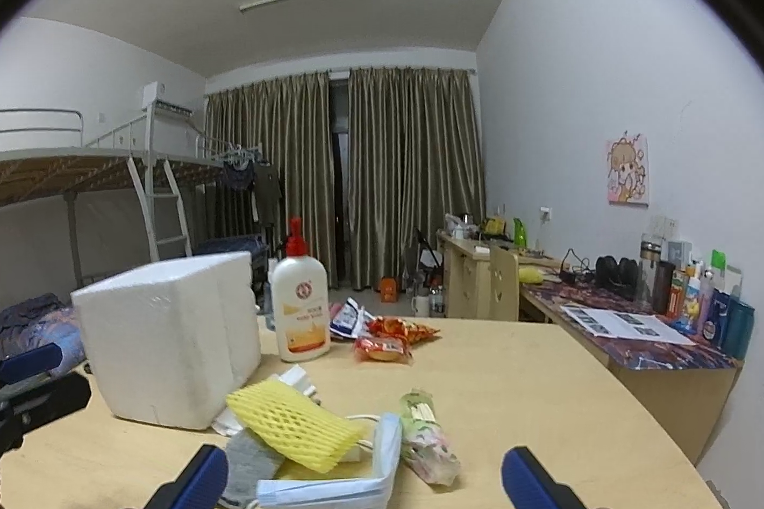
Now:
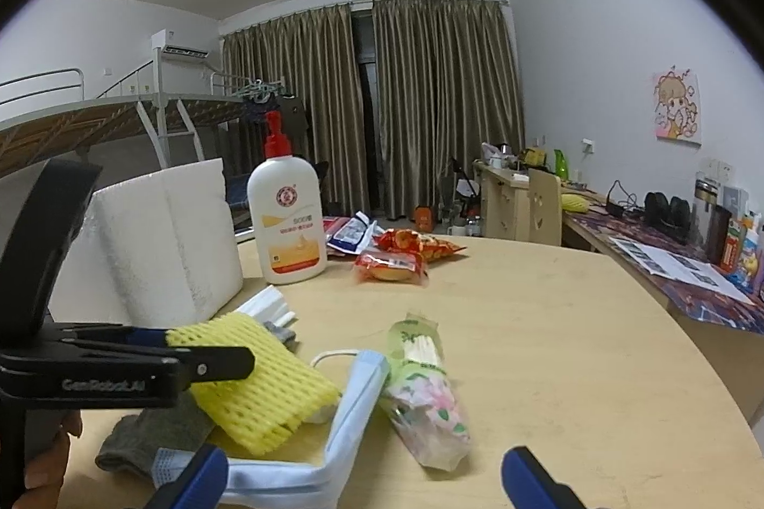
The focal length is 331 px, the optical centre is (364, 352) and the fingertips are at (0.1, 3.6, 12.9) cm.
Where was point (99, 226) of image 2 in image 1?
[173, 307]
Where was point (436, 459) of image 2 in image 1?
[440, 478]
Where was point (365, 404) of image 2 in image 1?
[397, 444]
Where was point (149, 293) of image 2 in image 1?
[207, 366]
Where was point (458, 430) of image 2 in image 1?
[453, 458]
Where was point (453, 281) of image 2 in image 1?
[432, 359]
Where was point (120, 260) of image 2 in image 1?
[188, 337]
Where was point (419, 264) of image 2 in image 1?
[405, 346]
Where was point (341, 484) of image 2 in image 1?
[390, 491]
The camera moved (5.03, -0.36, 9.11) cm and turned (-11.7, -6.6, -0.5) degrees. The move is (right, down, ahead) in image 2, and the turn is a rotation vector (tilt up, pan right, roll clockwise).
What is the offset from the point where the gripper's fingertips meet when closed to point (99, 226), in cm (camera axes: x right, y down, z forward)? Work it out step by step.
Match in image 1: (173, 307)
Lens distortion: too large to triangulate
Depth by eye: about 16.1 cm
Right of the camera: about -18.4 cm
Down from the camera: about -8.8 cm
From the fingertips = (right, down, depth) - fingertips = (-18.4, -8.8, 16.1) - (0.1, 3.6, 12.9) = (-18.5, -12.4, 3.2) cm
Between the fingers? no
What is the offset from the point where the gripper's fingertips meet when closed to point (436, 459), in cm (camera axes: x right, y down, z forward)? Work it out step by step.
Match in image 1: (440, 478)
Lens distortion: too large to triangulate
Depth by eye: about 14.9 cm
Right of the camera: about 3.5 cm
Down from the camera: about 5.1 cm
From the fingertips = (right, down, depth) - fingertips = (3.5, 5.1, 14.9) - (0.1, 3.6, 12.9) = (3.4, 1.5, 2.0) cm
Between the fingers? no
